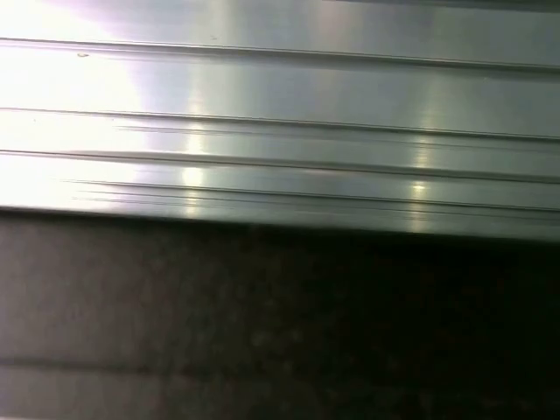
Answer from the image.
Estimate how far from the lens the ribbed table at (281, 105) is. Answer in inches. approx. 7.8 in
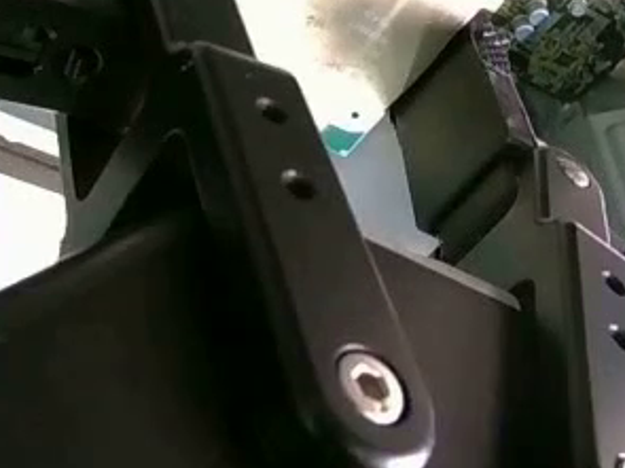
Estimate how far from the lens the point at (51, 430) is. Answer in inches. approx. 2.5 in
